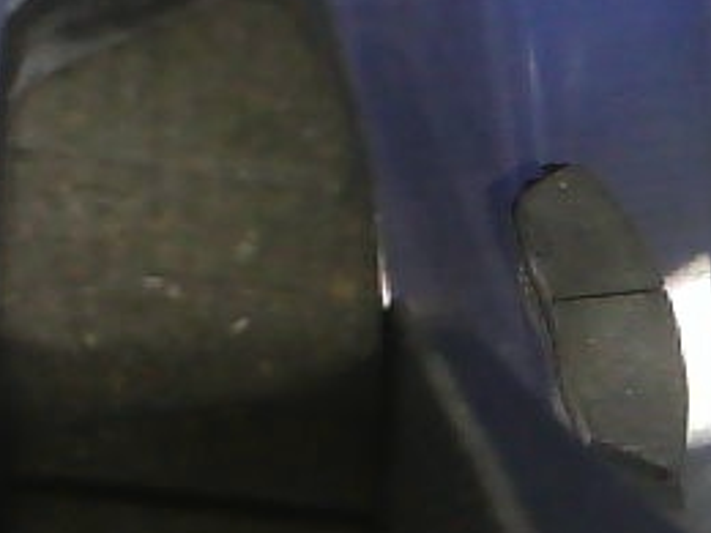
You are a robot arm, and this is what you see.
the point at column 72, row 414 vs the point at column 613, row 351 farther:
point at column 613, row 351
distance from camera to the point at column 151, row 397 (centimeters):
11.0
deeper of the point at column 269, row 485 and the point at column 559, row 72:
point at column 559, row 72
